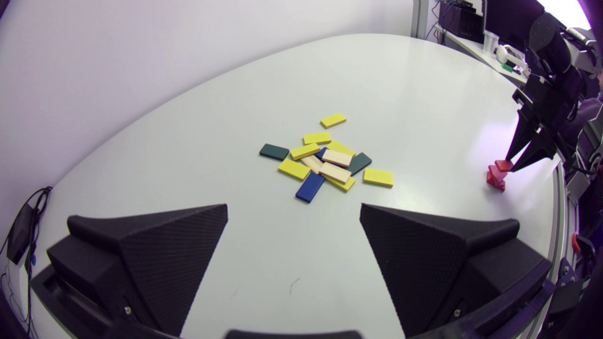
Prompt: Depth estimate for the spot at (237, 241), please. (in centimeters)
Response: Roughly 23.5 cm.

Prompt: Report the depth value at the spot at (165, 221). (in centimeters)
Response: 5.9 cm from the camera.

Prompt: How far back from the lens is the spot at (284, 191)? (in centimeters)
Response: 27.9 cm.

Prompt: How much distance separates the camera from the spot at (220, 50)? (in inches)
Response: About 22.0 in from the camera.

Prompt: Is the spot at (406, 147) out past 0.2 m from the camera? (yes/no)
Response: Yes

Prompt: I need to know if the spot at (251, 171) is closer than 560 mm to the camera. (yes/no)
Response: Yes

